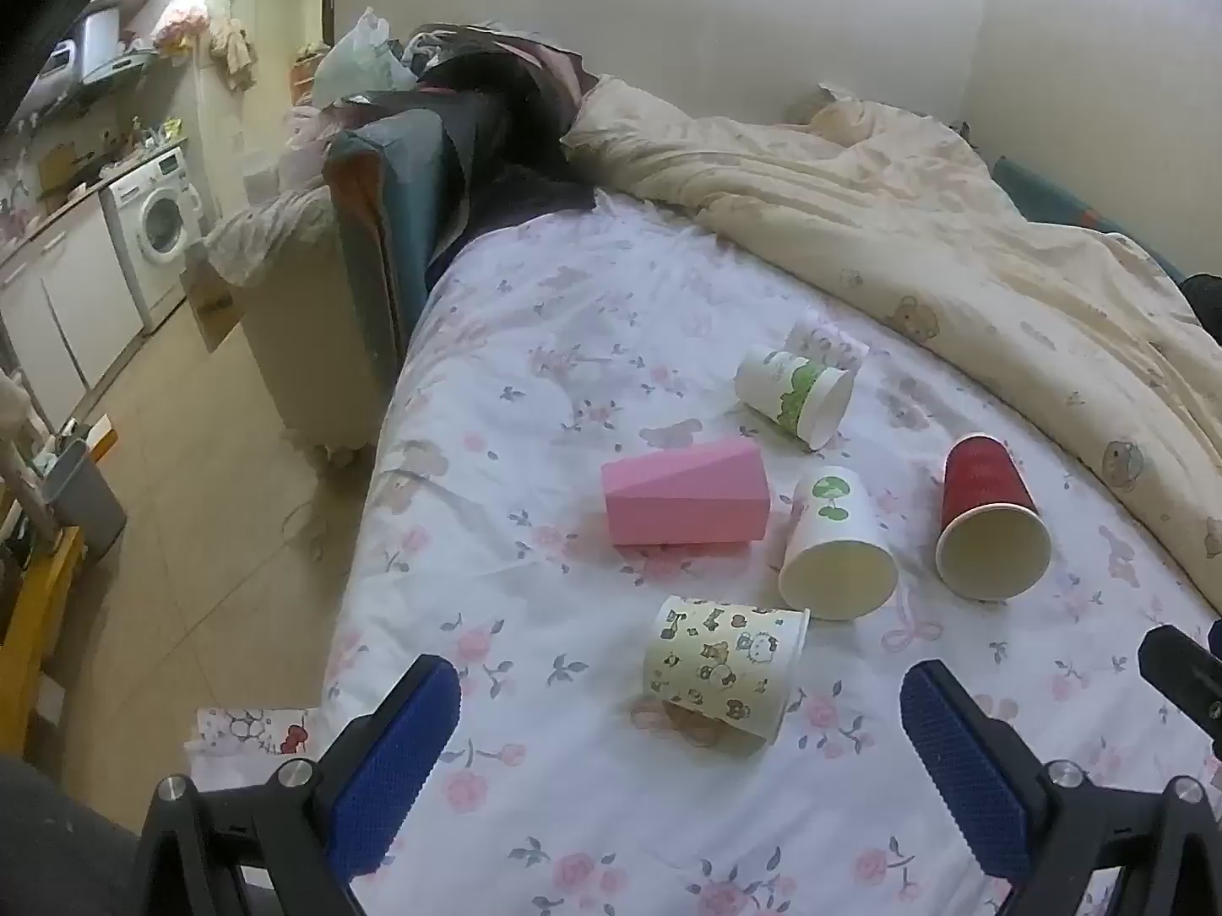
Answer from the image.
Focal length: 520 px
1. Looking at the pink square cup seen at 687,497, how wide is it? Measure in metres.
Around 0.058 metres, I'd say.
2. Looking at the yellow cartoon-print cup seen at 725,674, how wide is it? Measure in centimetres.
6.9 centimetres or so.
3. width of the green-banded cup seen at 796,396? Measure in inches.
Roughly 2.3 inches.
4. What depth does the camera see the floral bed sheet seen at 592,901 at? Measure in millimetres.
The depth is 182 millimetres.
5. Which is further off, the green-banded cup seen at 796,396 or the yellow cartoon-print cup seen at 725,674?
The green-banded cup sits farther back.
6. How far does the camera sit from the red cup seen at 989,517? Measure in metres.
0.295 metres, roughly.
